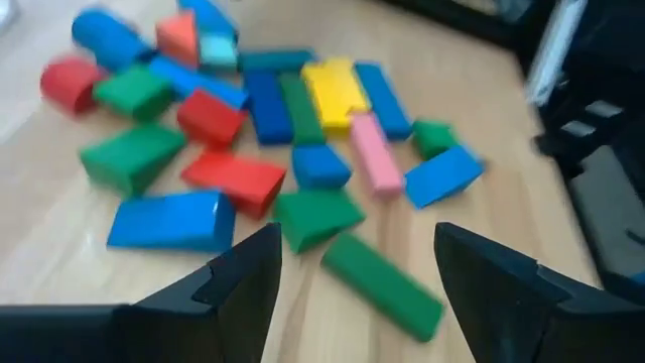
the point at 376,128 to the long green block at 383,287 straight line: 5.1 inches
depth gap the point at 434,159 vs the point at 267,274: 6.5 inches
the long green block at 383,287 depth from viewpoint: 7.2 inches
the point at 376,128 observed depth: 10.3 inches
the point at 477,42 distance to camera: 17.8 inches
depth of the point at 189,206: 6.7 inches
